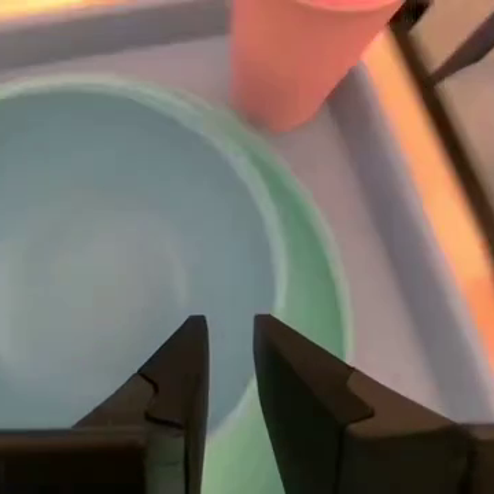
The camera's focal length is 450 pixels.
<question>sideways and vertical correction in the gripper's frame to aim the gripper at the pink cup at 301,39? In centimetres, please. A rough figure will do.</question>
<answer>Right 4 cm; up 8 cm.</answer>
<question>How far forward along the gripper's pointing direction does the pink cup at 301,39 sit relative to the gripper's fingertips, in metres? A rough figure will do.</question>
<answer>0.11 m.</answer>
